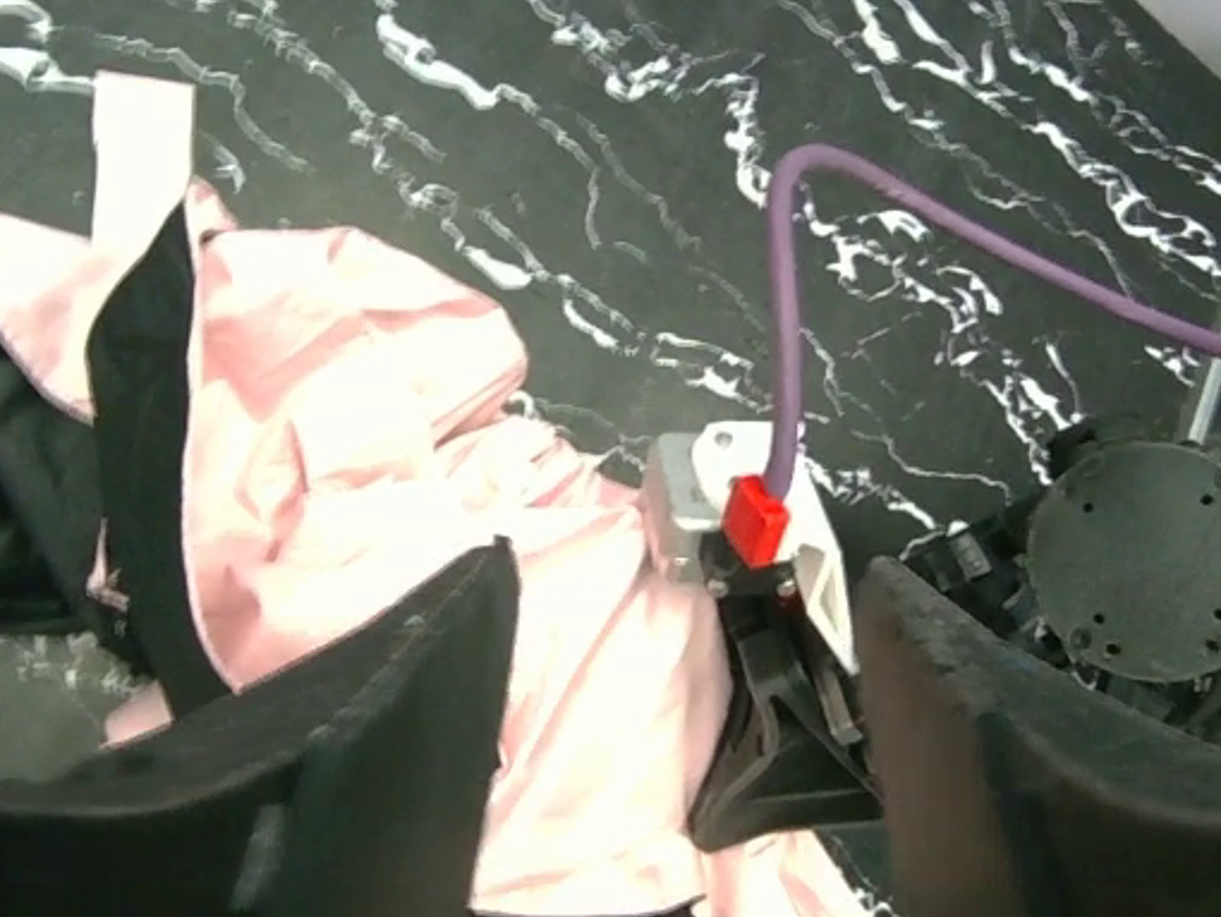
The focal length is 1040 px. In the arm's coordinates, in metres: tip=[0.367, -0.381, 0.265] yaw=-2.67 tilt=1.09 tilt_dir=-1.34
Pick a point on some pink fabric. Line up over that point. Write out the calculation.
Pink fabric: pixel (369, 465)
Where the gripper would land: (394, 585)
Error right in the picture ≈ -0.022 m
Error up in the picture ≈ 0.031 m
Picture right, in the arm's axes = (cos(yaw), sin(yaw)) = (cos(-2.67), sin(-2.67)) = (-0.891, -0.454)
Picture up, in the arm's axes = (-sin(yaw), cos(yaw)) = (0.454, -0.891)
Move = error right × picture right + error up × picture up = -0.022 × (-0.891, -0.454) + 0.031 × (0.454, -0.891) = (0.034, -0.018) m
Target = tip + move = (0.367, -0.381) + (0.034, -0.018) = (0.401, -0.399) m
Distance to move = √(0.034² + (-0.018)²) = 0.038 m
Lined up already (within 0.02 m)? 0.038 ≥ 0.02, so no
